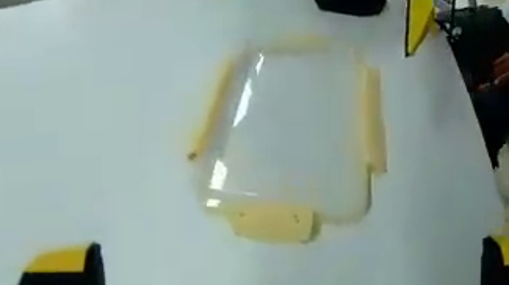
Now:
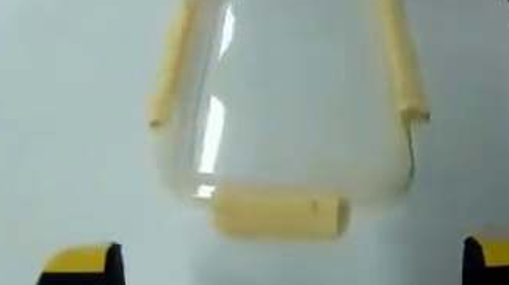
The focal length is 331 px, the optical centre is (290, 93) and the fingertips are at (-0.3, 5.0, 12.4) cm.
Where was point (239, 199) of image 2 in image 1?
[240, 209]
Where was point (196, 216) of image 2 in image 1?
[210, 221]
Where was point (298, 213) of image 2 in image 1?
[283, 222]
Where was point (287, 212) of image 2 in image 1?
[275, 220]
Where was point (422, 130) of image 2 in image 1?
[380, 178]
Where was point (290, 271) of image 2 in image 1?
[273, 261]
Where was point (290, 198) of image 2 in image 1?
[278, 211]
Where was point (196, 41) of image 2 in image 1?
[227, 100]
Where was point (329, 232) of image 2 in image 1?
[305, 237]
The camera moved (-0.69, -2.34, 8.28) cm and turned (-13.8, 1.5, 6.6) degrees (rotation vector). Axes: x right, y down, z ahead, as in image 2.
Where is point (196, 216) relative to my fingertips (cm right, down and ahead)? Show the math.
In image 1: (210, 221)
Lens distortion: large, but it mostly cancels out here
Corrected for the turn = (210, 221) rotated by (13.8, -1.5, -6.6) degrees = (216, 144)
Disparity in y = 144 − 216 = -72 px
Pixels from centre = 144 − 93 = 51 px
Depth = (focal length × move down − pixels from centre × move ahead) ÷ disparity = (331 × (-2.34) − 51 × 8.28) ÷ (-72) = (-774.54 − 422.28) ÷ (-72) = -1196.82 ÷ (-72) = 16.6 cm
Right of the camera ≈ -5.1 cm
Down from the camera ≈ 6.8 cm
Offset = (right, down, depth) − fingertips = (-5.1, 6.8, 16.6) − (-0.3, 5.0, 12.4) = (-4.8, 1.8, 4.2) cm
Between the fingers? no
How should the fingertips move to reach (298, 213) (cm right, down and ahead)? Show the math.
In image 1: (283, 222)
Lens distortion: small
Corrected for the turn = (283, 222) rotated by (13.8, -1.5, -6.6) degrees = (285, 137)
Disparity in y = 137 − 213 = -76 px
Pixels from centre = 137 − 93 = 44 px
Depth = (focal length × move down − pixels from centre × move ahead) ÷ disparity = (331 × (-2.34) − 44 × 8.28) ÷ (-76) = (-774.54 − 364.32) ÷ (-76) = -1138.86 ÷ (-76) = 15.0 cm
Right of the camera ≈ 0.4 cm
Down from the camera ≈ 5.7 cm
Offset = (right, down, depth) − fingertips = (0.4, 5.7, 15.0) − (-0.3, 5.0, 12.4) = (0.7, 0.7, 2.6) cm
Between the fingers? no
